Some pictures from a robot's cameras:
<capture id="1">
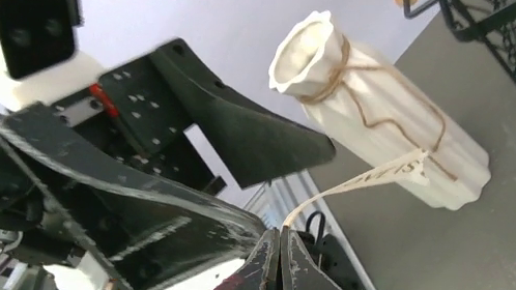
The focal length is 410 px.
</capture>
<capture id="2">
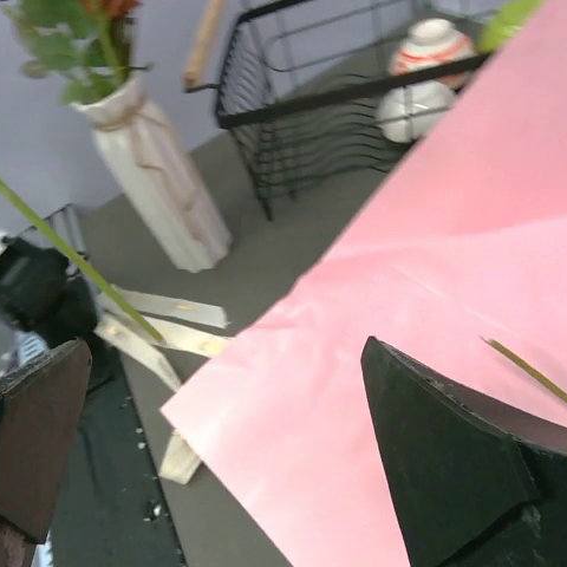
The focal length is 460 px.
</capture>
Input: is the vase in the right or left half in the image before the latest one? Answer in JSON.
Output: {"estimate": "right"}
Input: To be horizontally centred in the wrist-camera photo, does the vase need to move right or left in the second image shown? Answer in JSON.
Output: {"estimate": "right"}
